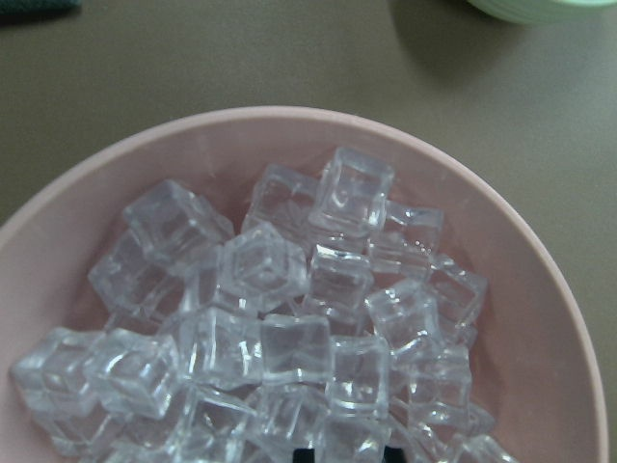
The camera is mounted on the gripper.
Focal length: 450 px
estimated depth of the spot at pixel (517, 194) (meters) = 0.252
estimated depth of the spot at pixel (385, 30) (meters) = 0.247
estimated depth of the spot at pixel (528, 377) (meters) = 0.165
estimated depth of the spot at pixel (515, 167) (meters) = 0.253
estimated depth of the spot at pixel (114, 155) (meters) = 0.121
